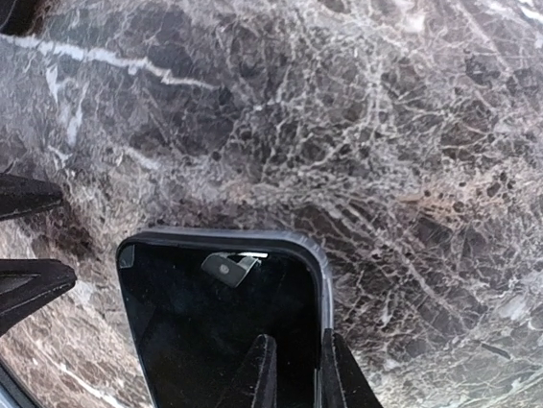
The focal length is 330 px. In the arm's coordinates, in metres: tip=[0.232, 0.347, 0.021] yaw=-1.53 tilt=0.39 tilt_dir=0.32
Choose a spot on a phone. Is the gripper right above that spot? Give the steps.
Phone: pixel (203, 291)
Going straight down, the gripper lands at: (304, 323)
Error right in the image ≈ -0.029 m
Error up in the image ≈ 0.018 m
Image right, in the arm's axes = (cos(yaw), sin(yaw)) = (cos(-1.53), sin(-1.53)) = (0.041, -0.999)
Image up, in the arm's axes = (-sin(yaw), cos(yaw)) = (0.999, 0.041)
Move = error right * image right + error up * image up = -0.029 * (0.041, -0.999) + 0.018 * (0.999, 0.041) = (0.017, 0.030) m
Goal = tip + move = (0.232, 0.347) + (0.017, 0.030) = (0.249, 0.377) m
Distance to move = sqrt(0.017^2 + 0.030^2) = 0.034 m
Lined up (within 0.02 m)? 0.034 >= 0.02, so no
